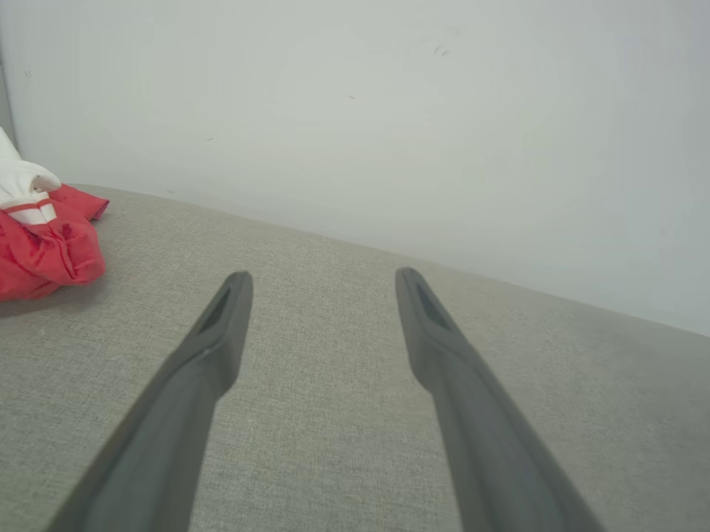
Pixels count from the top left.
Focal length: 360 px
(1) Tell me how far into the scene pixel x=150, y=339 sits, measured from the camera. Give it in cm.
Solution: 26.0
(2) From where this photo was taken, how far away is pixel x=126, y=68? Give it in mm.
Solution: 528
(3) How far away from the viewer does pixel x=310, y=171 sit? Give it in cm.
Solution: 60.6
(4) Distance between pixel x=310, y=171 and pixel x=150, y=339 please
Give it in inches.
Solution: 16.3
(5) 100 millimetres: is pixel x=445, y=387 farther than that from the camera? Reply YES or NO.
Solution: NO
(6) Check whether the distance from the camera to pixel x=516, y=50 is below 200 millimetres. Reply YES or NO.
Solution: NO
